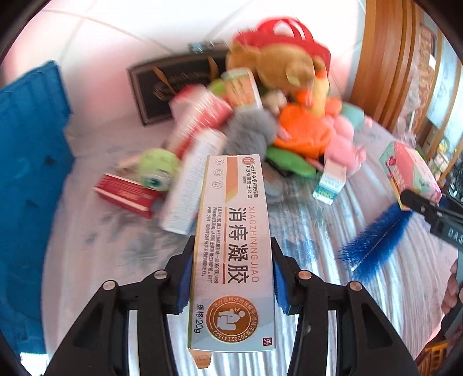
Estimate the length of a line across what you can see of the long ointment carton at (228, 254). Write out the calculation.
Real span ≈ 4.4 cm
Endpoints: (193, 255), (271, 254)
Span in the image = √((271 - 193)² + (255 - 254)²) = 78 px
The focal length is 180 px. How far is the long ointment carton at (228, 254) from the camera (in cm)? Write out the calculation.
Distance from the camera = focal length × real span / span in the image = 180 × 4.4 / 78 = 10.2 cm
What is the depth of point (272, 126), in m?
0.249
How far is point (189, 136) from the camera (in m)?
0.257
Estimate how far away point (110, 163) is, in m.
0.338
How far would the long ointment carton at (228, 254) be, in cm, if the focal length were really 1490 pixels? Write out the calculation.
Distance from the camera = focal length × real span / span in the image = 1490 × 4.4 / 78 = 84.1 cm
